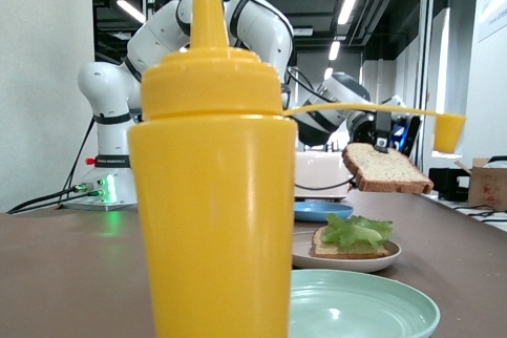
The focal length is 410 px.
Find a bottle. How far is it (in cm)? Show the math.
Pixel: (216, 246)
Opposite edges: (140, 214), (292, 214)
Size in the image = 292 − 140 = 152 px
Real size ≈ 4.2 cm
Depth = focal length × real size ÷ size in the image = 410 × 4.2 ÷ 152 = 11.3 cm
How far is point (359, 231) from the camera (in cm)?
61.1
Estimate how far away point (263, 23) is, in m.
1.02
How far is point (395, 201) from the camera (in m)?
1.42
